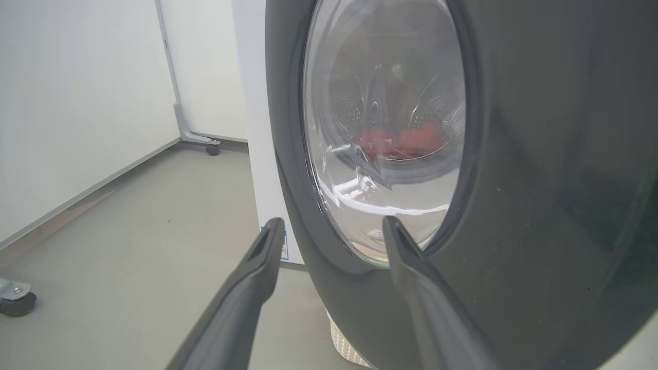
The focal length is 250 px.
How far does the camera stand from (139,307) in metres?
0.45

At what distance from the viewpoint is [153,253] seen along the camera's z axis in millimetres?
541

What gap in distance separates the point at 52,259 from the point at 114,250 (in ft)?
0.34

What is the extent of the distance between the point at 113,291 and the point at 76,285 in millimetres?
64

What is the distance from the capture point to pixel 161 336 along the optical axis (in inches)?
16.69

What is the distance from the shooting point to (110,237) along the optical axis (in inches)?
21.05

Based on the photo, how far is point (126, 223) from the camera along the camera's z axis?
1.882ft

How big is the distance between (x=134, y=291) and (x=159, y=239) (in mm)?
132

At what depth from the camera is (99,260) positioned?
1.600 ft

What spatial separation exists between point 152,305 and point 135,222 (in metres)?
0.23

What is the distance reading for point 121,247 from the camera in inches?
20.67

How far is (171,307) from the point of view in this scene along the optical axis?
0.47 meters

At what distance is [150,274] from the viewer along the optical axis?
502 millimetres

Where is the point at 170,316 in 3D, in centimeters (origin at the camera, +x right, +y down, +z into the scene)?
(-29.5, 22.3, 45.3)

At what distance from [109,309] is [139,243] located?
0.16 meters

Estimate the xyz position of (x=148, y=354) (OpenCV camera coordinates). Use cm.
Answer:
(-29.9, 26.1, 39.8)

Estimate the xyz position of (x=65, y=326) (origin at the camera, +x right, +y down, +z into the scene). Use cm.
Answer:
(-43.7, 21.5, 38.5)
